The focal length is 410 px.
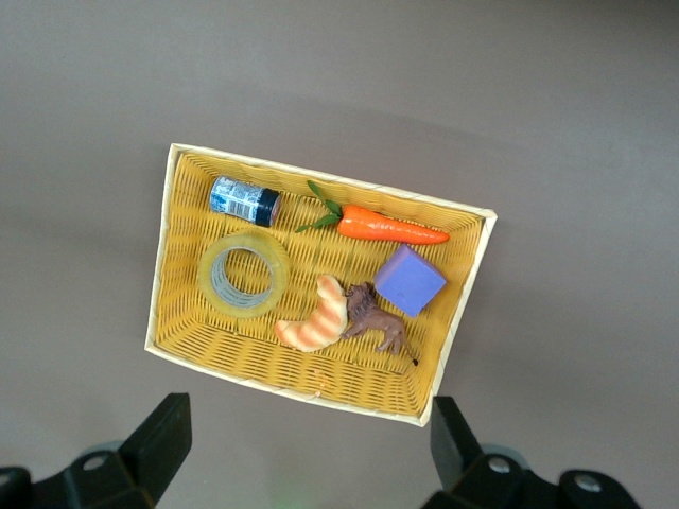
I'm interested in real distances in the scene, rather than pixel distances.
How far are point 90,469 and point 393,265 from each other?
429 mm

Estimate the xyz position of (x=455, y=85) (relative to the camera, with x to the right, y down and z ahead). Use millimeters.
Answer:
(142, -213, 510)

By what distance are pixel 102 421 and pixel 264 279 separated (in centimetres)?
36.2

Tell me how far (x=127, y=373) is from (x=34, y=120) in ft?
1.258

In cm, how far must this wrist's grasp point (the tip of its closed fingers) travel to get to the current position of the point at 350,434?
50.2

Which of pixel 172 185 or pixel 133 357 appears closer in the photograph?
pixel 172 185

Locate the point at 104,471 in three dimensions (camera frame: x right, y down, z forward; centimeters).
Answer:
(-6.0, 5.4, 10.2)

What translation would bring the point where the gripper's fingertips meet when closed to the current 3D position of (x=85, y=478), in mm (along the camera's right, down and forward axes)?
(-52, -6, -65)

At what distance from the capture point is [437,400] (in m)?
0.142

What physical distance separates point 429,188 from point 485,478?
1.533ft

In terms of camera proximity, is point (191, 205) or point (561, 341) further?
point (561, 341)

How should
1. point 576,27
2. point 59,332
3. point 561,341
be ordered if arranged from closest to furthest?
point 576,27 < point 561,341 < point 59,332

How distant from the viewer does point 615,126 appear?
1.663 feet

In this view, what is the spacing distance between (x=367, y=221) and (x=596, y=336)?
358 mm

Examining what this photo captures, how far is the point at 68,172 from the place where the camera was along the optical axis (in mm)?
566

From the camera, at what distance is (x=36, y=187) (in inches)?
22.56

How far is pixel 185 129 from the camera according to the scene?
0.543 meters

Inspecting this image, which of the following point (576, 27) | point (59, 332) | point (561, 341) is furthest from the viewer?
point (59, 332)

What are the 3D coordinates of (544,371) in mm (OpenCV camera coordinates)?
(286, 163, 577)

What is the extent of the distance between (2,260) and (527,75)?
30.32 inches

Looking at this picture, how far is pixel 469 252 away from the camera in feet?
1.635

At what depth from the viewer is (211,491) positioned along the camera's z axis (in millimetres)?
657

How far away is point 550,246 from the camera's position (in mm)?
542

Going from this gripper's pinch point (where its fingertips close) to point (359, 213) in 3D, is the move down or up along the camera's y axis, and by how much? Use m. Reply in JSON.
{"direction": "up", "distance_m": 0.113}

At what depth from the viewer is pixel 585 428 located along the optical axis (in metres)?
0.590

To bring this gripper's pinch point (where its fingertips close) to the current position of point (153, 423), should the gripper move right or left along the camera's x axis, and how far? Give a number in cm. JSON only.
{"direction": "left", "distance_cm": 4.7}
